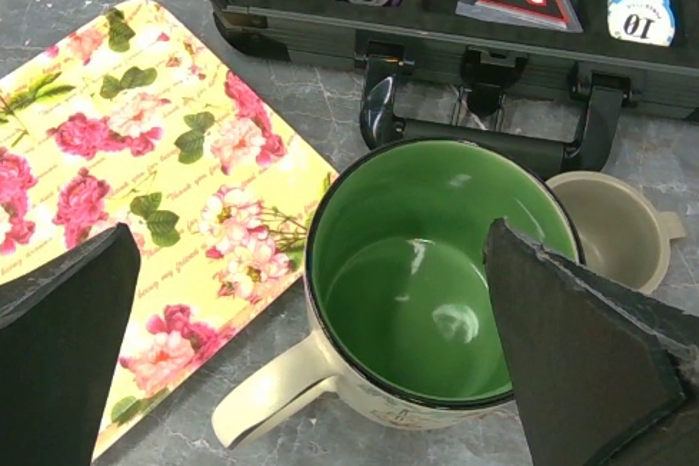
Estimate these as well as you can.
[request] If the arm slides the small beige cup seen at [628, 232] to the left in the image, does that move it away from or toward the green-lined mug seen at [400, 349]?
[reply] toward
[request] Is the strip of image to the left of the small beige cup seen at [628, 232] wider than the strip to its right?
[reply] yes
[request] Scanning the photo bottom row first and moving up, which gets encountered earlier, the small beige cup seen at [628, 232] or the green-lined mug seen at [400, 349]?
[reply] the green-lined mug
